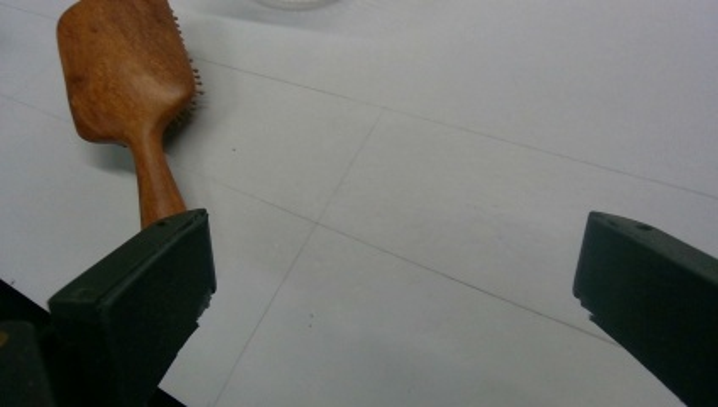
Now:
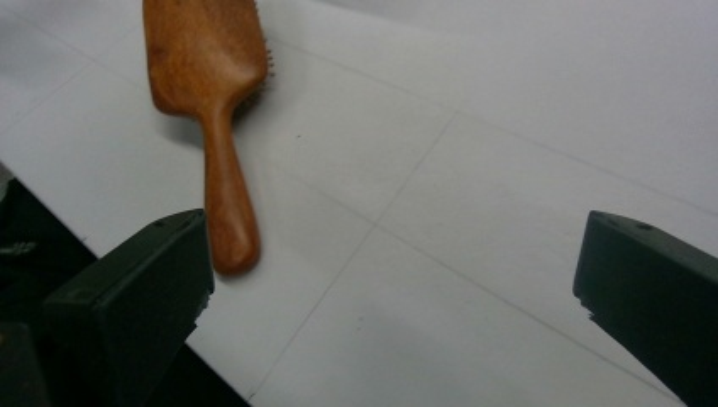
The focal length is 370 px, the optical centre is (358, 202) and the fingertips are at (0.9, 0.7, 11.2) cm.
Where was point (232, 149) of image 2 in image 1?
[165, 168]
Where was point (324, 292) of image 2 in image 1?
[273, 295]
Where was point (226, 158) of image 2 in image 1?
[159, 177]
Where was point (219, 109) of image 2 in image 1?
[148, 130]
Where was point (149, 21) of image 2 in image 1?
[65, 50]
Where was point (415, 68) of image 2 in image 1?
[343, 73]
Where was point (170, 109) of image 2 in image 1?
[96, 136]
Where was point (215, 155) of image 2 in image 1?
[148, 175]
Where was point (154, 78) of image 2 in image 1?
[76, 107]
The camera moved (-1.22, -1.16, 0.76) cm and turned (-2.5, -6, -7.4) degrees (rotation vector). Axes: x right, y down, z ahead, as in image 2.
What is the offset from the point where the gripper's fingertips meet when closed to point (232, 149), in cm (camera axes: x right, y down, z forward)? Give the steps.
Match in image 1: (165, 168)
Lens distortion: small
Without the rotation = (165, 168) rotated by (2.5, 6, 7.4) degrees = (217, 132)
Shift in y = 132 - 149 = -17 px
Pixels from centre = 132 - 202 = -70 px
Depth = (focal length * move down - pixels from centre * move ahead) / shift = (370 * (-1.16) - (-70) * 0.76) / (-17) = (-429.2 - (-53.2)) / (-17) = -376 / (-17) = 22.1 cm
Right of the camera = (x - centre x) * depth / focal length = (232 - 358) * 22.1 / 370 = -7.5 cm
Down from the camera = (y - centre y) * depth / focal length = (149 - 202) * 22.1 / 370 = -3.2 cm
Offset = (right, down, depth) - fingertips = (-7.5, -3.2, 22.1) - (0.9, 0.7, 11.2) = (-8.4, -3.9, 10.9) cm
Between the fingers? no
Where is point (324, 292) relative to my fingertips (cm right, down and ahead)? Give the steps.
Match in image 1: (273, 295)
Lens distortion: small
Without the rotation = (273, 295) rotated by (2.5, 6, 7.4) degrees = (304, 268)
Shift in y = 268 - 292 = -24 px
Pixels from centre = 268 - 202 = 66 px
Depth = (focal length * move down - pixels from centre * move ahead) / shift = (370 * (-1.16) - 66 * 0.76) / (-24) = (-429.2 - 50.16) / (-24) = -479.36 / (-24) = 20.0 cm
Right of the camera = (x - centre x) * depth / focal length = (324 - 358) * 20.0 / 370 = -1.8 cm
Down from the camera = (y - centre y) * depth / focal length = (292 - 202) * 20.0 / 370 = 4.9 cm
Offset = (right, down, depth) - fingertips = (-1.8, 4.9, 20.0) - (0.9, 0.7, 11.2) = (-2.7, 4.2, 8.8) cm
Between the fingers? no
